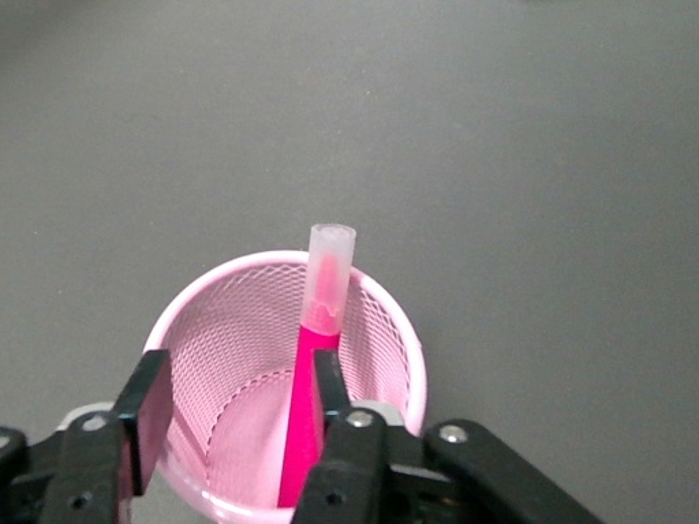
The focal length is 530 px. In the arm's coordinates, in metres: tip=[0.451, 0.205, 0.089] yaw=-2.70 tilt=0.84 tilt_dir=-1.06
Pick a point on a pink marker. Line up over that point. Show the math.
Pink marker: pixel (331, 250)
Going straight down, the gripper lands at: (270, 479)
Offset right in the picture ~ 0.032 m
Offset up in the picture ~ 0.049 m
Picture right, in the arm's axes = (cos(yaw), sin(yaw)) = (cos(-2.70), sin(-2.70)) = (-0.904, -0.427)
Picture up, in the arm's axes = (-sin(yaw), cos(yaw)) = (0.427, -0.904)
Move = offset right * picture right + offset up * picture up = 0.032 * (-0.904, -0.427) + 0.049 * (0.427, -0.904) = (-0.008, -0.058) m
Goal = tip + move = (0.451, 0.205) + (-0.008, -0.058) = (0.443, 0.147) m
Distance to move = sqrt((-0.008)**2 + (-0.058)**2) = 0.059 m
Already lined up (within 0.02 m)? 0.059 >= 0.02, so no
